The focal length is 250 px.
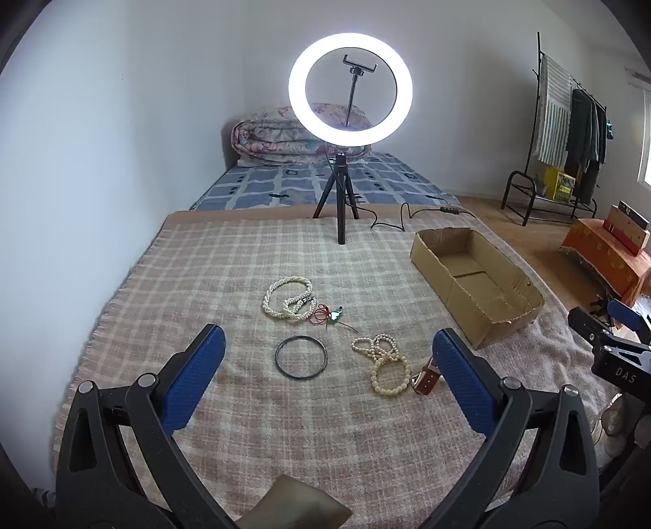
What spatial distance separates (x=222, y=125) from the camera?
3.427ft

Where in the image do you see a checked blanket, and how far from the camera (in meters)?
(244, 252), 0.514 meters

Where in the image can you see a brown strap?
[427,377]

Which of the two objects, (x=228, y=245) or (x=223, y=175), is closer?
(x=228, y=245)

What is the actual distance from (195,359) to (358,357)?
0.901ft

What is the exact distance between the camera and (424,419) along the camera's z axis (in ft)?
0.773

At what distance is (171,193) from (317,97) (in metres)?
1.233

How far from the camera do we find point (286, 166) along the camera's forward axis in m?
1.199

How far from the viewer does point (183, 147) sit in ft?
2.247

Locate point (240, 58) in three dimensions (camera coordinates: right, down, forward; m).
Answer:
(-0.529, -1.217, 1.118)

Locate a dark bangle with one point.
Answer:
(301,358)

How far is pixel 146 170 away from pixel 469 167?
218.3cm

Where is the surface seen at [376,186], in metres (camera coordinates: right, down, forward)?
(0.204, -0.283, 0.977)

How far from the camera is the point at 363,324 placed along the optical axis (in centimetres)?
36.4

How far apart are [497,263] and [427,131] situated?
5.155ft

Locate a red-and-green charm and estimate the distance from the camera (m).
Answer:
[332,315], 0.377 m

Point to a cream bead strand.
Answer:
(385, 364)

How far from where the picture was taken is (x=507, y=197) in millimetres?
1871

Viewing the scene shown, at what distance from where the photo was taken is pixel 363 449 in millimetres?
212

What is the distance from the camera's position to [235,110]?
1.214 m

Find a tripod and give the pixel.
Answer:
(350, 90)

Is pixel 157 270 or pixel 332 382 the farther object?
pixel 157 270

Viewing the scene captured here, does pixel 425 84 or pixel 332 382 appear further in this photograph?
pixel 425 84
